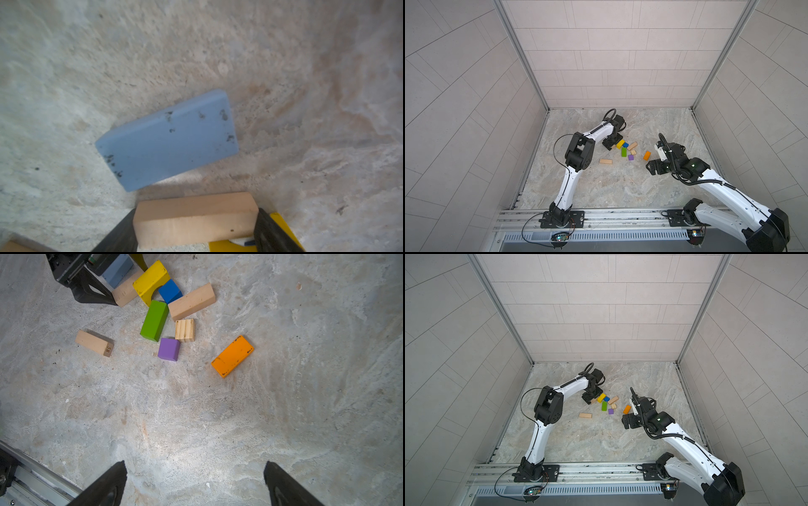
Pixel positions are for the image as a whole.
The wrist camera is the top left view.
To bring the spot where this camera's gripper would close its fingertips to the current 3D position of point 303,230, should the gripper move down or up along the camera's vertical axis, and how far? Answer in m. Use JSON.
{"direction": "down", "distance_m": 0.027}

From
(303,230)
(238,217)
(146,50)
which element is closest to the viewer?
(146,50)

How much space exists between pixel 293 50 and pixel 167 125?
70 mm

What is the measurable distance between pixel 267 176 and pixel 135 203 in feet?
0.296

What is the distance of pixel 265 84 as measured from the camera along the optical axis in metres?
0.073

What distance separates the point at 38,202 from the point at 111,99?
79mm

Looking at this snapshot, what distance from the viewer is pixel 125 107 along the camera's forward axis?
0.071 meters

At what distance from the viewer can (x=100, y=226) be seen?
0.322ft

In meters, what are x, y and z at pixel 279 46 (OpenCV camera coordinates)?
(0.041, -0.039, 0.067)

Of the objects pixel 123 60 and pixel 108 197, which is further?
pixel 108 197

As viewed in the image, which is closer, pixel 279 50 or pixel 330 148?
pixel 279 50

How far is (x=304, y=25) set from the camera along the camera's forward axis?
0.065 metres

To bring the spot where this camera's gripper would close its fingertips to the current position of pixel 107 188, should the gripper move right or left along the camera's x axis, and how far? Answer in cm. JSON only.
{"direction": "left", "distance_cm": 5.2}

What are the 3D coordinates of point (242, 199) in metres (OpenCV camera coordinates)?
(0.032, 0.040, 0.093)

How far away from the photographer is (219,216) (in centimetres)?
8.4

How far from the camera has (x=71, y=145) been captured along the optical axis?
7.5cm

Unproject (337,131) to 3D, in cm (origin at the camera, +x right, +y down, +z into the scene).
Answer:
(9.0, -0.2, 8.8)

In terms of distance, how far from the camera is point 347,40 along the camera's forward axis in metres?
0.069

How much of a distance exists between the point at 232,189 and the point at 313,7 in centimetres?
9.9

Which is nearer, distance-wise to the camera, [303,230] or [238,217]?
[238,217]

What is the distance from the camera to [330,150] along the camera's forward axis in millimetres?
94

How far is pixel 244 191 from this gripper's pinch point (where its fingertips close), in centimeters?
3.8

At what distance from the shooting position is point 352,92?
80 mm

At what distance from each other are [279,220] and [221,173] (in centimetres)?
5.7

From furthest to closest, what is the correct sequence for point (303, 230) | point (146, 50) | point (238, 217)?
point (303, 230) → point (238, 217) → point (146, 50)

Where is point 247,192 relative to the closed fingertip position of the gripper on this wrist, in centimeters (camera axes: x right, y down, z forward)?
(3.7, -1.3, 0.3)

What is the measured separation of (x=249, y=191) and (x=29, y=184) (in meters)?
0.136
